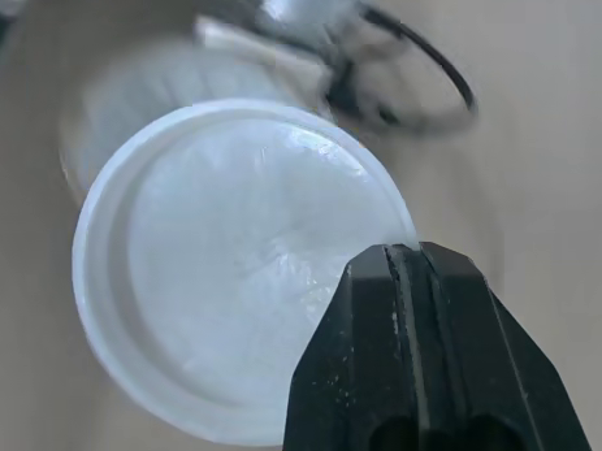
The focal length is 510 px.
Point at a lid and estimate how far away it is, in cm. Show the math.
Pixel: (230, 290)
Opposite edges: (124, 390), (313, 115)
Size in pixels = √((313 - 124)² + (390 - 115)²) = 334 px
Actual size ≈ 6.5 cm
Depth = focal length · actual size / size in pixels = 510 · 6.5 / 334 = 9.9 cm
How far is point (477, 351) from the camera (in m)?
0.063
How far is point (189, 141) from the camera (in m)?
0.101
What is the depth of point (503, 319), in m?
0.070
